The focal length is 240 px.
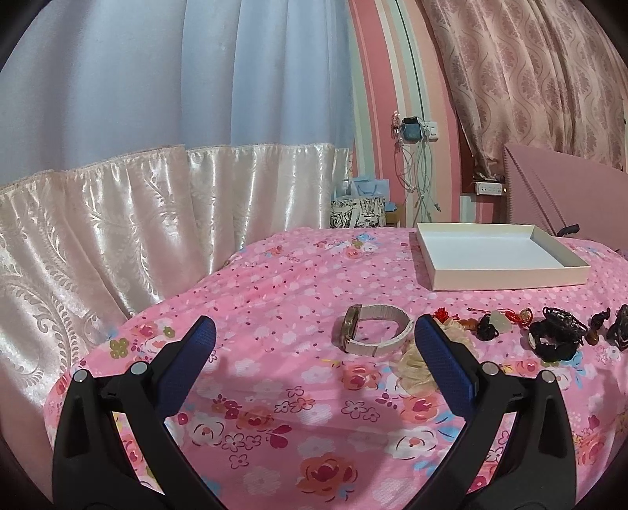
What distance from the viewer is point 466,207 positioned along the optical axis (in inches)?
39.98

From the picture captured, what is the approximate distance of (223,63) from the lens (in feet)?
1.092

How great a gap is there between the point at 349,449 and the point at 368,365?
8.7 centimetres

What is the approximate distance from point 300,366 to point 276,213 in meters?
0.509

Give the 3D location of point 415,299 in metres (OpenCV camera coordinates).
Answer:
(0.133, 0.064, 0.292)

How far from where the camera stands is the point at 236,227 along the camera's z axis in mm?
550

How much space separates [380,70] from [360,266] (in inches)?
43.16

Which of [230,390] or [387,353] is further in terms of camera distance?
[387,353]

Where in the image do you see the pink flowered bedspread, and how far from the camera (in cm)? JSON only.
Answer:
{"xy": [298, 416], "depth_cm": 15.5}

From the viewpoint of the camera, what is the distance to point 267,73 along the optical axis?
46.6 cm

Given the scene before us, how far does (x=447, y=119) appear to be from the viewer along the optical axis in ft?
2.961

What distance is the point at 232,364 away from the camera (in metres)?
0.212

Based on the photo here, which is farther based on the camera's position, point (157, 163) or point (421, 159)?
point (421, 159)

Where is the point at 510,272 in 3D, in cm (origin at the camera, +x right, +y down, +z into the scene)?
(27.1, 2.9, 25.2)

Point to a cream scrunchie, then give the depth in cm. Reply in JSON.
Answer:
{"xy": [416, 369], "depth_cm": 17.6}

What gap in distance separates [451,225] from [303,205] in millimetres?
413

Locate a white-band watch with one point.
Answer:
(371,330)

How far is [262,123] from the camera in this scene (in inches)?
20.20

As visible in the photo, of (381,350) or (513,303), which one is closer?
(381,350)

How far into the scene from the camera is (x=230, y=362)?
21.4 cm
